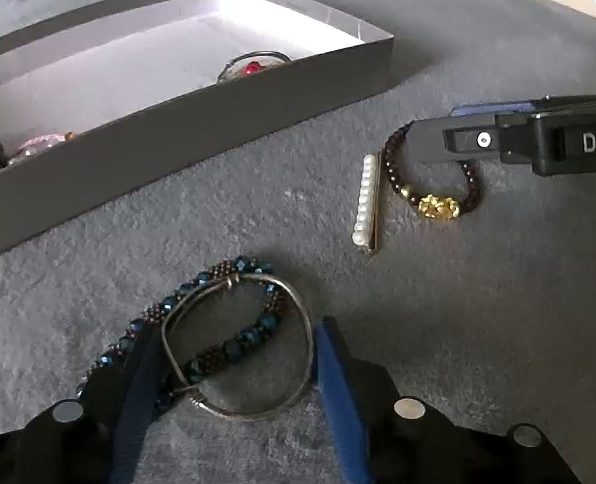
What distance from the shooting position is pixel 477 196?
0.582 ft

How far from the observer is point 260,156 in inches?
7.30

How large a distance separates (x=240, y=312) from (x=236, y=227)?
3.8 centimetres

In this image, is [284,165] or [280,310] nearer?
[280,310]

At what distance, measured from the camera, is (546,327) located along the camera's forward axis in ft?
0.431

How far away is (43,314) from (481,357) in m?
0.148

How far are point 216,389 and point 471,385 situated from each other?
78 millimetres

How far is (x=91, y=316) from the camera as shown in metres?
0.123

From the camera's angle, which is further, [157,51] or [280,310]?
[157,51]

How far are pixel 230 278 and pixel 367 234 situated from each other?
0.054 metres

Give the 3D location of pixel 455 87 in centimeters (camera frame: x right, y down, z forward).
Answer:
(11.1, -10.4, 25.6)

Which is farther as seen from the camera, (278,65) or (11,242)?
(278,65)

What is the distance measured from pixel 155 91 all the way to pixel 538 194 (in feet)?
0.720

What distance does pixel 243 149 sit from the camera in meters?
0.188

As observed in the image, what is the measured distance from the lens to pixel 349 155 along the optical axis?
193mm

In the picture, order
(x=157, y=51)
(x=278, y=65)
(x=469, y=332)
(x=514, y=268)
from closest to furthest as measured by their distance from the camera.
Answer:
(x=469, y=332) → (x=514, y=268) → (x=278, y=65) → (x=157, y=51)

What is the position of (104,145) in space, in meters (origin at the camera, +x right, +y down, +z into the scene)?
(-0.071, -0.036, 0.138)

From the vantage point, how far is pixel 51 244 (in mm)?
141

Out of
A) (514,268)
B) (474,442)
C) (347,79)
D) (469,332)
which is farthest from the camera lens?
(347,79)

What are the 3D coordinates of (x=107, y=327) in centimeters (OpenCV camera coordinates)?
(-6.1, 2.8, 12.1)

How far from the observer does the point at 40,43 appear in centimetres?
23.6

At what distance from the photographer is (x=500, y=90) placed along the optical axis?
263mm

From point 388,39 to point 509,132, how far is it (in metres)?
0.108
